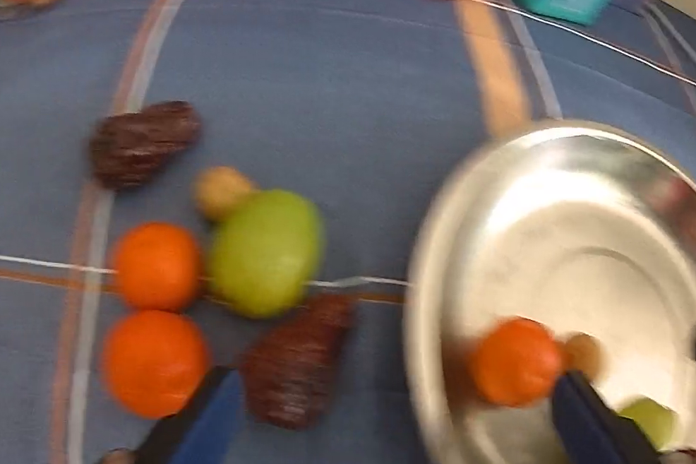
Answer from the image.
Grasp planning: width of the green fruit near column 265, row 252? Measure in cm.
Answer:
3.9 cm
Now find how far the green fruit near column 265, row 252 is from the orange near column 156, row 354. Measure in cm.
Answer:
5.3 cm
